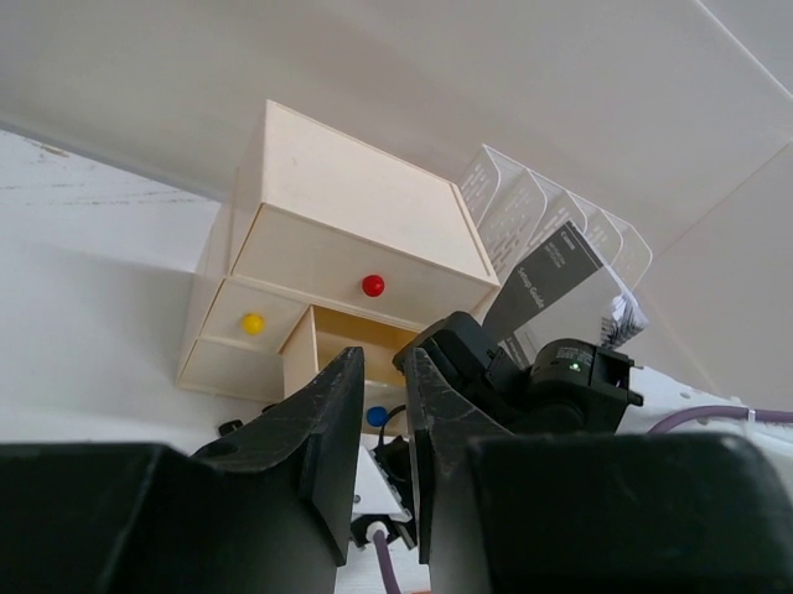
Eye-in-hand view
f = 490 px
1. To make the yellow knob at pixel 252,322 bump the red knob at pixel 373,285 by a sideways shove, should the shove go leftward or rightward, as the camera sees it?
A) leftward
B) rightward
B)
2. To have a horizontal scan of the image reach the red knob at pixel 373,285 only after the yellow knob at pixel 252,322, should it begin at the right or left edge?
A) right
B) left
B)
